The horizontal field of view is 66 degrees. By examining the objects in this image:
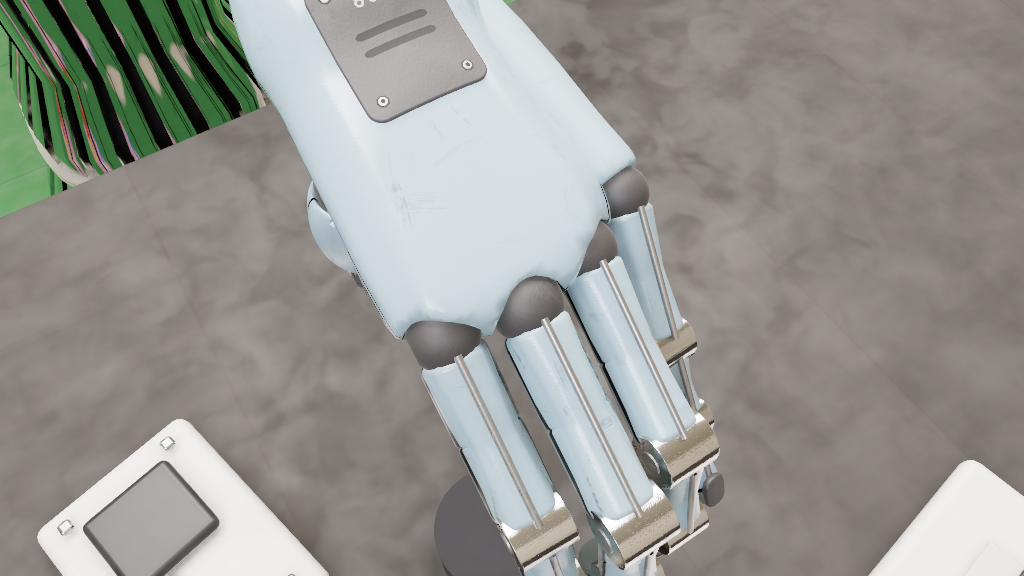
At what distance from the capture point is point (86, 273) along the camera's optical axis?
1.637 ft

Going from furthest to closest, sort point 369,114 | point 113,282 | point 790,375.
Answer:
point 113,282 → point 790,375 → point 369,114

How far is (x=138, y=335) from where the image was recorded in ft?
1.56

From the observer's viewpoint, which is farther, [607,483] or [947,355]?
[947,355]

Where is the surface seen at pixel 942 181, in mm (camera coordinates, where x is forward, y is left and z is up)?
(530, -287, 71)

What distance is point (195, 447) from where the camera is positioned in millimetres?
422

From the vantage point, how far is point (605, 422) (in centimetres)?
20.1

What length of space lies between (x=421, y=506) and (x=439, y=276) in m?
0.26

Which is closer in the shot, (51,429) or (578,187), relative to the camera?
(578,187)

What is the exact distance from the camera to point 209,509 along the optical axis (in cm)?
39.8

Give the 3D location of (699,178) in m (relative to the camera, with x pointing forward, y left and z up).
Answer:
(0.534, -0.126, 0.074)

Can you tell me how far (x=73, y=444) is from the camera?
43.8 cm

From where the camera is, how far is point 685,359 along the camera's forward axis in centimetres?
23.4

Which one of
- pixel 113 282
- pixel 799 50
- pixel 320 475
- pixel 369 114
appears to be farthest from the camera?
pixel 799 50

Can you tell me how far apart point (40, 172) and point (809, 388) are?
1.56 m

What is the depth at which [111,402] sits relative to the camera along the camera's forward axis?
0.45 meters

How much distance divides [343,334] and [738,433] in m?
0.23

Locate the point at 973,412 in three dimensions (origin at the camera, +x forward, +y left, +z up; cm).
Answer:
(44.1, -25.6, -6.9)

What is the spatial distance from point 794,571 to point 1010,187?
1.016ft

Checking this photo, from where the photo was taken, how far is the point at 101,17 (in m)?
0.78

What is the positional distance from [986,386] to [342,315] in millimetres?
374

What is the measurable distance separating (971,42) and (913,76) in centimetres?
6.5

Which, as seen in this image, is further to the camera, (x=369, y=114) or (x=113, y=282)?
(x=113, y=282)
